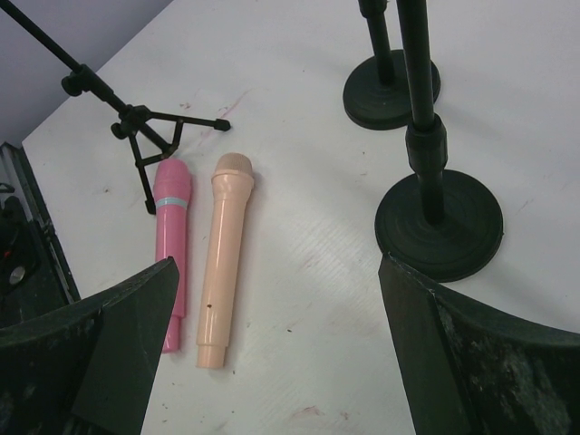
(1) Estimate the distance between the camera and the pink microphone @ (171, 236).
Solution: around 0.410 metres
(2) Estimate the distance between the camera and the spot at pixel (269, 73).
Solution: around 0.516 metres
(3) Estimate the distance between the camera and the spot at pixel (304, 47).
Solution: around 0.512 metres
(4) Estimate the distance between the camera and the tripod legs @ (157, 137).
Solution: around 0.478 metres
(5) Estimate the distance between the camera and the spot at pixel (129, 344).
Solution: around 0.106 metres
